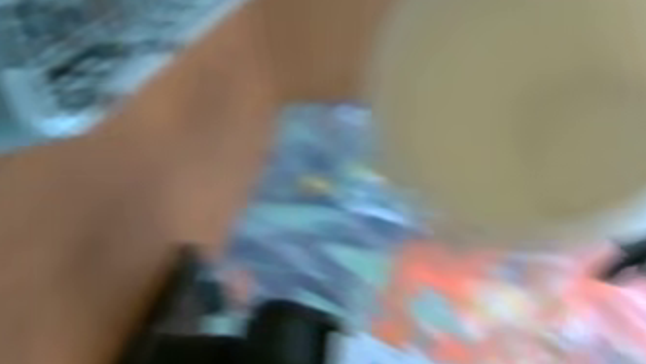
Looking at this photo, what's the depth of the spot at pixel x=368, y=205 in inches? Answer: 40.4 inches.
What's the z-distance of the spot at pixel x=222, y=72 from the camera in inches? Answer: 30.3 inches or so.
how far away is the spot at pixel x=491, y=275 from the spot at pixel x=220, y=263
(Unit: inches) Answer: About 20.5 inches apart.
Range to the spot at pixel x=491, y=275 in inches? Answer: 41.3 inches from the camera.
How far would I have to move to get from the spot at pixel x=240, y=69 to the spot at pixel x=368, y=205 in a straight line in inches? Answer: About 12.8 inches apart.
The spot at pixel x=335, y=205 to the spot at pixel x=222, y=72, how far in inches? Answer: About 13.7 inches.
